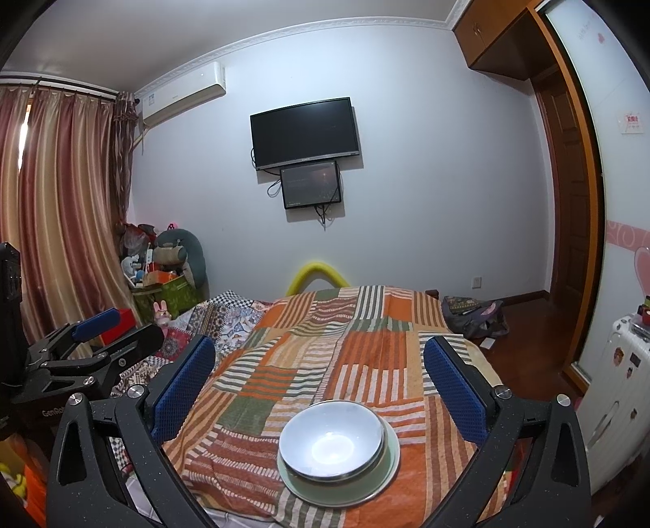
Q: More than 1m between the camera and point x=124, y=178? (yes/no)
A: Yes.
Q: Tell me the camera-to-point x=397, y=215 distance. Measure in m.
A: 1.67m.
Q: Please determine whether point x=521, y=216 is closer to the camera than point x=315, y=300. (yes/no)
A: No.
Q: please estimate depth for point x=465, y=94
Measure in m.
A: 1.34m.
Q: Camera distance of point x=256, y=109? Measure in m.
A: 1.58m.
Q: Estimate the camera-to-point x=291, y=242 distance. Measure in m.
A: 1.81m.
